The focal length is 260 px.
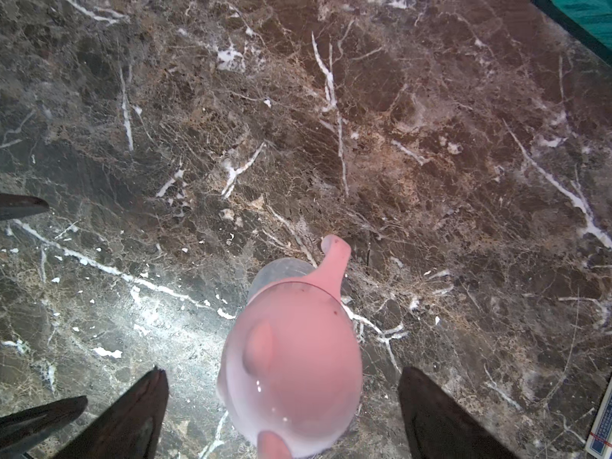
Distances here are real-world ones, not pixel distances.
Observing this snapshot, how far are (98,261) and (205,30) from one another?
263 millimetres

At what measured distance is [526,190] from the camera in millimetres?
312

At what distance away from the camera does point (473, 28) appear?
30.8 cm

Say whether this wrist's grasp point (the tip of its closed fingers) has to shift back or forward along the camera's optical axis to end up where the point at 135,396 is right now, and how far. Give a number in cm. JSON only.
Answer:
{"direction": "back", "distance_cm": 2.1}

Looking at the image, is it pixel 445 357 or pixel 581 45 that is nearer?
pixel 445 357

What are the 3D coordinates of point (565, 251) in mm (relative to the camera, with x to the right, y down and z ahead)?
(283, 23, 315)

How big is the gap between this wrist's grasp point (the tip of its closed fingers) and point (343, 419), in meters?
0.032

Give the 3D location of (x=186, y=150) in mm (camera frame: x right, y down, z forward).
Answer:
(-131, -80, 270)

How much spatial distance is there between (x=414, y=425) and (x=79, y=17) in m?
0.430

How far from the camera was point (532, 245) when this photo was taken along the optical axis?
0.311 m

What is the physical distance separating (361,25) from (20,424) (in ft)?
1.294

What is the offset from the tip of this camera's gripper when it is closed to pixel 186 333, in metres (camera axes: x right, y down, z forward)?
(-0.121, 0.054, 0.174)

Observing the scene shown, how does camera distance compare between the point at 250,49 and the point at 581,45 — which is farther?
the point at 581,45

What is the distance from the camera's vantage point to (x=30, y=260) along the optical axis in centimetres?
24.9

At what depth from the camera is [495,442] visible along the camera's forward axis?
65 mm

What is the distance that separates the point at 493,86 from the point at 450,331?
255 mm

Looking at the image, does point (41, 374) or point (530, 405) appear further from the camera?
point (530, 405)

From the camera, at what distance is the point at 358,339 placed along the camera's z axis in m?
0.288

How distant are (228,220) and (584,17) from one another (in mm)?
446

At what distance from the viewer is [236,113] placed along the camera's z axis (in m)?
0.277

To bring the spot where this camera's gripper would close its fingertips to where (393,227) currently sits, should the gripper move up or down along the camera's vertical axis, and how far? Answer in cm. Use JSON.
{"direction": "up", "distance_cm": 5.4}

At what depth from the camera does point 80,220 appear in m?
0.256

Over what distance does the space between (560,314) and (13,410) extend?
0.612 m

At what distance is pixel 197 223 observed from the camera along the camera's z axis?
271mm

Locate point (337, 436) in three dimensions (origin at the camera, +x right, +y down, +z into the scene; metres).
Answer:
(0.012, 0.077, 0.103)
